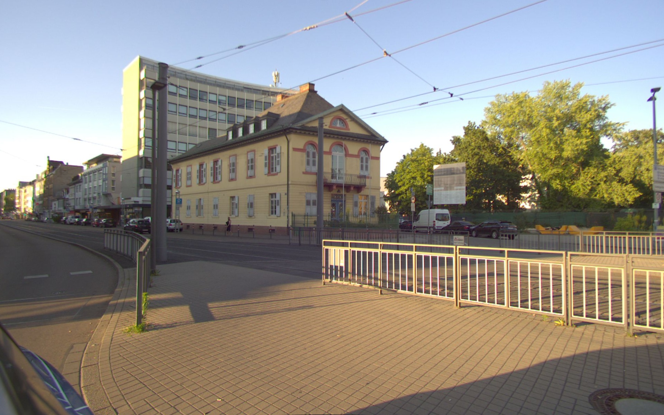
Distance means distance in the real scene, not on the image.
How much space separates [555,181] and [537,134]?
26.3 ft

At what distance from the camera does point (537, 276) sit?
28.3ft

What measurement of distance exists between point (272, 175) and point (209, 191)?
1208 cm

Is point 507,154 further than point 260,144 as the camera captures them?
Yes

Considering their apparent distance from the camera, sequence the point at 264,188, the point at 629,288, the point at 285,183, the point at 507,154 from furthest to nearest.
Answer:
1. the point at 507,154
2. the point at 264,188
3. the point at 285,183
4. the point at 629,288

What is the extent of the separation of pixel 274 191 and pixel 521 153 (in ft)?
147

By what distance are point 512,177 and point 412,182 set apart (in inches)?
941

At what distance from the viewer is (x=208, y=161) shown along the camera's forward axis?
40.0 metres

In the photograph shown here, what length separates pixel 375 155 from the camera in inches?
1321

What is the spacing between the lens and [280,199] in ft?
99.5

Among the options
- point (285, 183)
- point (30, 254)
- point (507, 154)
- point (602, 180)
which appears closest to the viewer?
point (30, 254)

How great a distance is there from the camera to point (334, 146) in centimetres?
3154

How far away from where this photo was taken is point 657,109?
2015 centimetres

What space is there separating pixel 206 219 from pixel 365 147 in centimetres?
2020

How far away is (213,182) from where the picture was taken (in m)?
39.0

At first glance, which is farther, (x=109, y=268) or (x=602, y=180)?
(x=602, y=180)

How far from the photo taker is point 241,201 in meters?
34.8

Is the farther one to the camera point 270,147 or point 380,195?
point 380,195

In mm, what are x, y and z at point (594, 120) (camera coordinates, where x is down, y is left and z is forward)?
(-11652, -37502, 48335)

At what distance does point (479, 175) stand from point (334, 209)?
114 feet

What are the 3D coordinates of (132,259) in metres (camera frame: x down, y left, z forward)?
(1.76, 6.61, 11.76)

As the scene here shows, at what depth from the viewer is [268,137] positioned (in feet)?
102

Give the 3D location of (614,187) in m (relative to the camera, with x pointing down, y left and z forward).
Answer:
(-2.95, -46.37, 55.70)
